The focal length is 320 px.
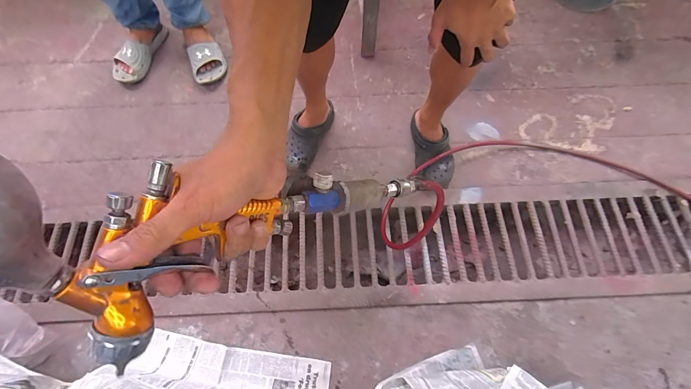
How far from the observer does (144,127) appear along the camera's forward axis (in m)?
1.081

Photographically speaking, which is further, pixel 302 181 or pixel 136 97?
pixel 136 97

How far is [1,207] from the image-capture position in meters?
0.169

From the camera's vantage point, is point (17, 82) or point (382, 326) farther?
point (17, 82)

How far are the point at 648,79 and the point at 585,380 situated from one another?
113.5 centimetres

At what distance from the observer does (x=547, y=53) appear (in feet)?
4.060

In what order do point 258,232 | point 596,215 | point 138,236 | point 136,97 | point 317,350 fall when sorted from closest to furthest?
point 138,236, point 258,232, point 317,350, point 596,215, point 136,97

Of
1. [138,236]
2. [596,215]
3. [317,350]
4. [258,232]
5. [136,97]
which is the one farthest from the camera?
[136,97]

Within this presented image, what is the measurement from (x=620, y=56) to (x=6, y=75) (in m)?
2.268

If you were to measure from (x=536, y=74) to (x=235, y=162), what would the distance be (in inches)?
51.13

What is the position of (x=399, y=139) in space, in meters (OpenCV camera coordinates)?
(0.178, -0.180, 1.061)

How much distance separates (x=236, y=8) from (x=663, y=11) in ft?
6.427

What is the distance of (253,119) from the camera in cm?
26.5

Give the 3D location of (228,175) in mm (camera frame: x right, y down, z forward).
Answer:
(-87, -14, 242)

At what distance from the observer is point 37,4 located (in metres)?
1.275

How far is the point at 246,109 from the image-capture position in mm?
267

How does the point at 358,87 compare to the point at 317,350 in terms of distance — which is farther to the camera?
the point at 358,87

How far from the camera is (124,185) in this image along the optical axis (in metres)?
1.017

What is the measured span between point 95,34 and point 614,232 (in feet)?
6.330

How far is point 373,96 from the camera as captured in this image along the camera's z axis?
3.698ft

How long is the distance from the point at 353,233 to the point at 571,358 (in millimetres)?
654

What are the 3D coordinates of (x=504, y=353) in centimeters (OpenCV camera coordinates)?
(41.0, 41.0, 83.4)

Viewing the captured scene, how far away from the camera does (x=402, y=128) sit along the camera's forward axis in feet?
3.532
